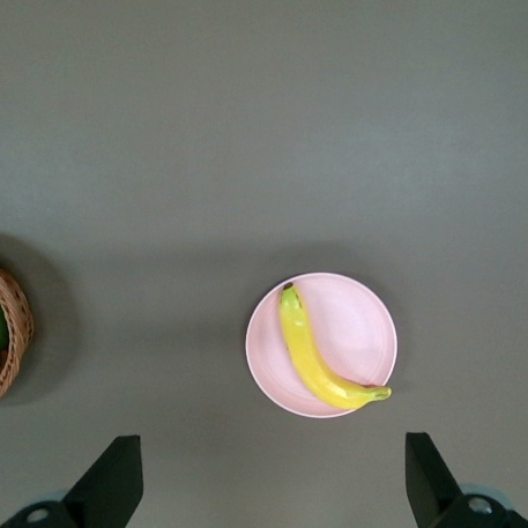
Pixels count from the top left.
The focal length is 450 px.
1. What is the forward (approach-axis) distance from the jaw tips to the pink plate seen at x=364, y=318?
0.425 meters
2. How far the fingers are from the banana?
0.414 meters
3. Could you work out how far sideways the hand needs to shift to line up with the pink plate?
Right by 0.096 meters
